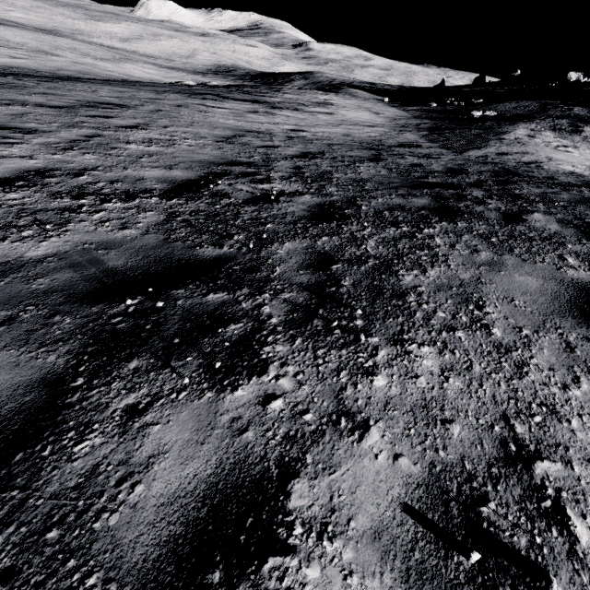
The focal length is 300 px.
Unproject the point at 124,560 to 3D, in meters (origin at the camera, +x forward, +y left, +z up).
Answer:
(1.10, 0.63, -0.99)

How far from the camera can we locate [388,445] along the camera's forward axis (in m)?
1.52

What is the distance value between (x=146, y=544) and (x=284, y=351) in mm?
1121

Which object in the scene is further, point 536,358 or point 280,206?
point 280,206

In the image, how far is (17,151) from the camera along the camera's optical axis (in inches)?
180

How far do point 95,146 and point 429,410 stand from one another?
263 inches

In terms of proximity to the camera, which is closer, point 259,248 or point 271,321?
point 271,321

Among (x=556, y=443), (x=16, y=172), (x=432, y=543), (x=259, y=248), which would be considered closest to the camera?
(x=432, y=543)

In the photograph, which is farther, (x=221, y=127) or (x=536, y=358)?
(x=221, y=127)

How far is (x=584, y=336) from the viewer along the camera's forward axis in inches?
97.1

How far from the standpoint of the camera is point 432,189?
240 inches

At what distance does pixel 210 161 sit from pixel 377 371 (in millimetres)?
5426

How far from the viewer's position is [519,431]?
1683 mm

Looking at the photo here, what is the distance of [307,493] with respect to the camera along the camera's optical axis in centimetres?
132

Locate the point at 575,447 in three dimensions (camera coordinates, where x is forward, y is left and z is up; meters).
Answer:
(1.65, -1.57, -0.86)

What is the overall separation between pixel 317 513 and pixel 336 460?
0.79 ft

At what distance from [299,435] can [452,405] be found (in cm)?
95

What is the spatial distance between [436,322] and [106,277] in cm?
275

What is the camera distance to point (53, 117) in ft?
21.2

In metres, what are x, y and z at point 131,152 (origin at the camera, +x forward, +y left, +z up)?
(5.48, 3.04, 2.64)

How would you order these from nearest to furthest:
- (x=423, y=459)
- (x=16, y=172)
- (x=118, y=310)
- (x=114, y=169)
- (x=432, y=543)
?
1. (x=432, y=543)
2. (x=423, y=459)
3. (x=118, y=310)
4. (x=16, y=172)
5. (x=114, y=169)

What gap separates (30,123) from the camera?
5.81 m

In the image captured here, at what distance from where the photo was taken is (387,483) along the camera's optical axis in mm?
1382
